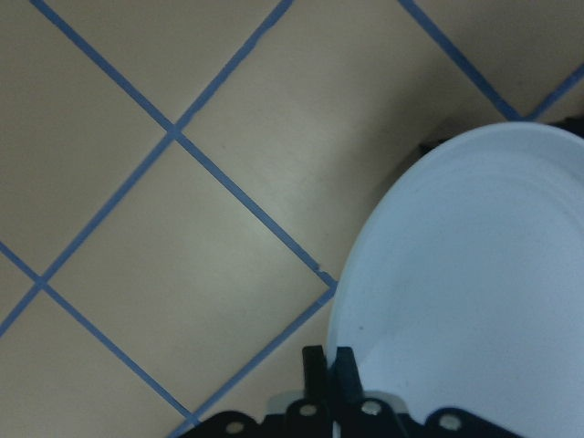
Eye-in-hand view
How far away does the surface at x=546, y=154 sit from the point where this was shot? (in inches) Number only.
7.8
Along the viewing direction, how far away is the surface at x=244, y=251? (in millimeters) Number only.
465
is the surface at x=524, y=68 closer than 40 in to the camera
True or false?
true
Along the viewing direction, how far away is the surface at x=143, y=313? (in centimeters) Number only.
48.7
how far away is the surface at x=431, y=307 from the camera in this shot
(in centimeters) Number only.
20.9
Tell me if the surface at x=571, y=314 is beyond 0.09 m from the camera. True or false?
true
